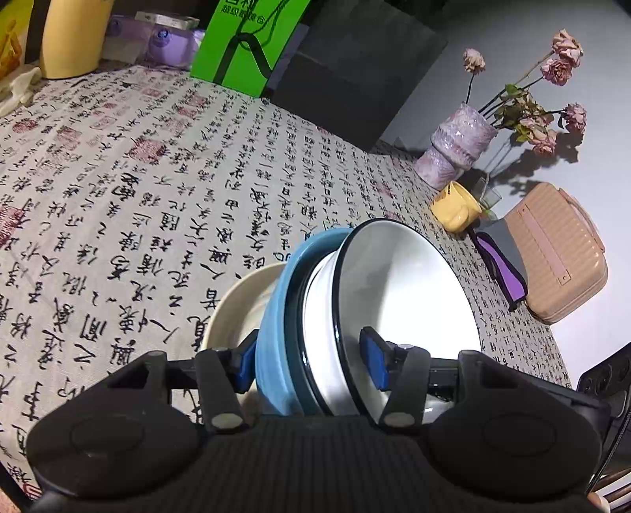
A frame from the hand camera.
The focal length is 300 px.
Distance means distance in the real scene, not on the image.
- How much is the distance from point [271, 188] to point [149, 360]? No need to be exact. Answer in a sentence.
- The actual distance between point [271, 188] and point [149, 360] is close to 32 centimeters.
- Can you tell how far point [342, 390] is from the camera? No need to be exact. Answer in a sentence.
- The camera sees point [342, 390] at a depth of 10 centimeters.
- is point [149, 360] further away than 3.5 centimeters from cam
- Yep.
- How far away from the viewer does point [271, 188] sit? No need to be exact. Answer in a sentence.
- The distance from the camera to point [271, 188] is 37 centimeters.
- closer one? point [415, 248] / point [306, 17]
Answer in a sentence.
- Between point [306, 17] and point [415, 248], the nearer to the camera turns out to be point [415, 248].
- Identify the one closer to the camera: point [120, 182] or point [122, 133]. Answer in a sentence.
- Point [120, 182] and point [122, 133] differ in depth, and the closer of them is point [120, 182].
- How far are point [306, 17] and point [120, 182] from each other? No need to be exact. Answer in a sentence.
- The real-world distance between point [306, 17] and point [120, 182] is approximately 53 centimeters.
